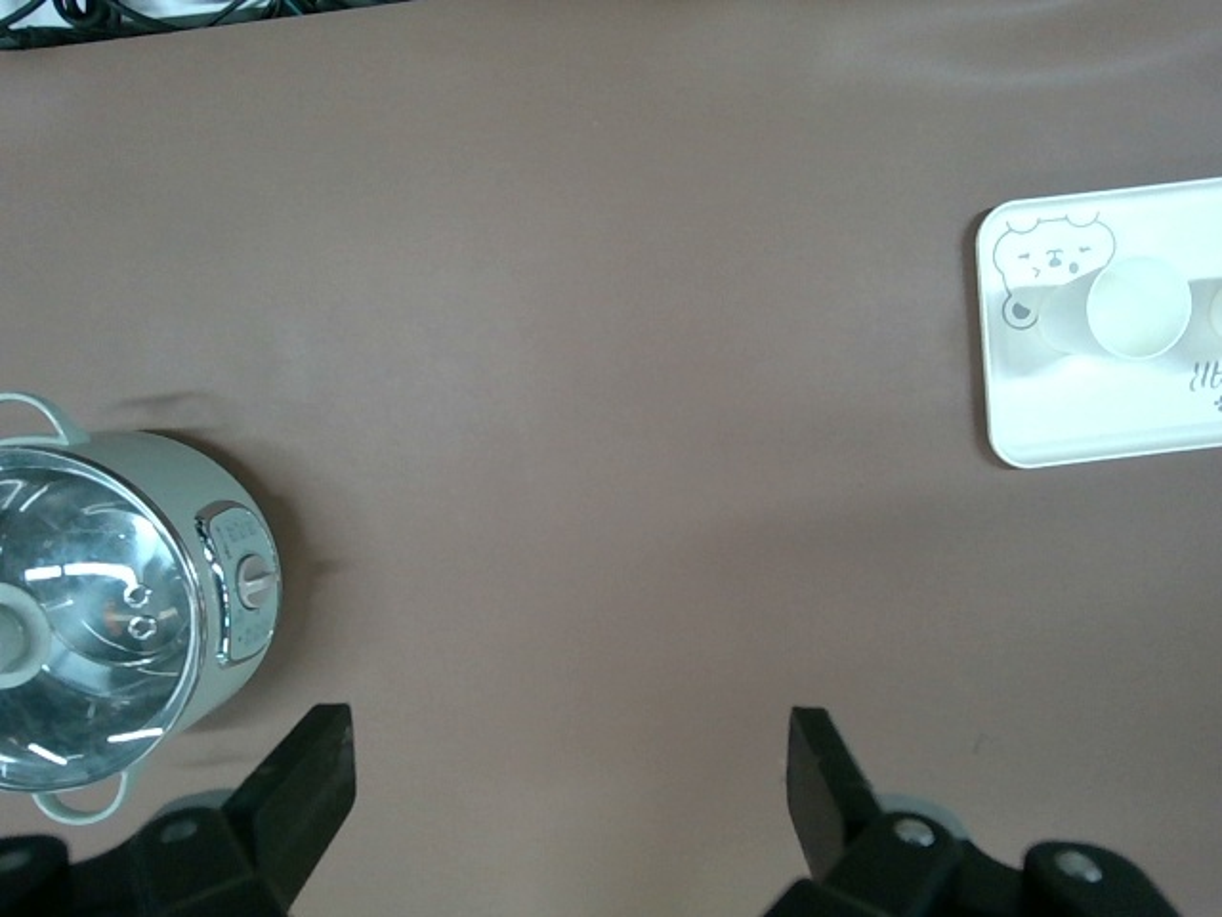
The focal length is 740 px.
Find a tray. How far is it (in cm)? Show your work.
Location: (1089, 428)
Opposite edges: (1096, 192), (1114, 458)
Size in the image = √((1114 − 1096)² + (458 − 192)²) = 267 px
Actual size ≈ 22.3 cm
Depth = focal length × actual size ÷ size in the image = 740 × 22.3 ÷ 267 = 61.8 cm
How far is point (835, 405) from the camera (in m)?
0.62
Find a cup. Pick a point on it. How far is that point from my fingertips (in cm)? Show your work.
Where the fingertips would meet: at (570, 746), depth ≈ 16.4 cm
Cup: at (1138, 310), depth ≈ 53.8 cm
Forward = object depth − fingertip depth = 53.8 − 16.4 = 37.4 cm
Right of the fingertips ≈ 39.3 cm
Down from the fingertips ≈ -17.7 cm
Total distance = √(forward² + right² + down²) = √(37.4² + 39.3² + (-17.7)²) = 57.1 cm
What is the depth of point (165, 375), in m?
0.62
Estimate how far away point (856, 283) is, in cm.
61.7
